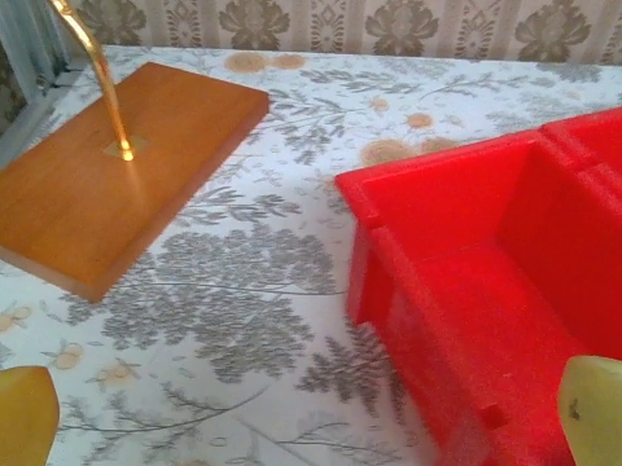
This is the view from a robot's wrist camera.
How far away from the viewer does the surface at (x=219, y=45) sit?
49.7 centimeters
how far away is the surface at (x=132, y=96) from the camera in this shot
39.5 centimeters
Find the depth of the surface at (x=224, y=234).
32.1 centimeters
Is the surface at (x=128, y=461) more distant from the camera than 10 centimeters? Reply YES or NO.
YES
